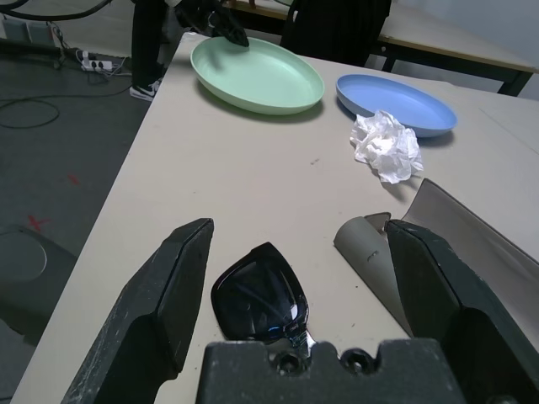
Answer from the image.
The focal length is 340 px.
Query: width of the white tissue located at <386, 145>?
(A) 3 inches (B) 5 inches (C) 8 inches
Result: A
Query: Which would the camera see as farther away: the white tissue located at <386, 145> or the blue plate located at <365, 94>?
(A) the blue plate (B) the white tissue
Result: A
